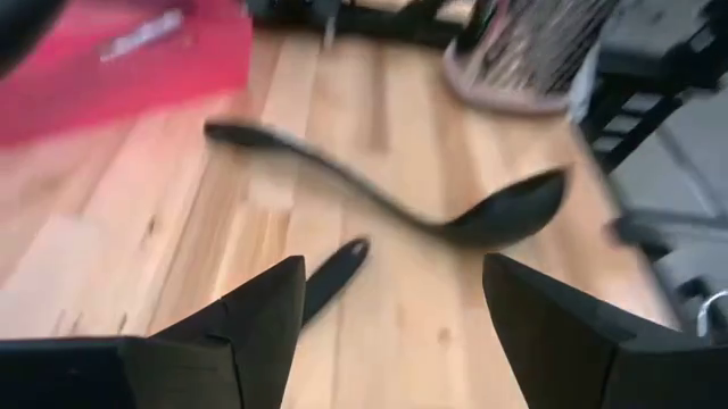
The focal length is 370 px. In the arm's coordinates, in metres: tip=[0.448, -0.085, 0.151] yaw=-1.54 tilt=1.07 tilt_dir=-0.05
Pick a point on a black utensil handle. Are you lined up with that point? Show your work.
Black utensil handle: at (332, 276)
Going straight down, the gripper lands at: (346, 405)
Error right in the picture ≈ -0.014 m
Error up in the picture ≈ 0.083 m
Picture right, in the arm's axes = (cos(yaw), sin(yaw)) = (cos(-1.54), sin(-1.54)) = (0.031, -1.000)
Picture up, in the arm's axes = (-sin(yaw), cos(yaw)) = (1.000, 0.031)
Move = error right · picture right + error up · picture up = -0.014 · (0.031, -1.000) + 0.083 · (1.000, 0.031) = (0.083, 0.017) m
Target = tip + move = (0.448, -0.085) + (0.083, 0.017) = (0.531, -0.068) m
Distance to move = √(0.083² + 0.017²) = 0.085 m
Lined up (within 0.02 m)? 0.085 ≥ 0.02, so no
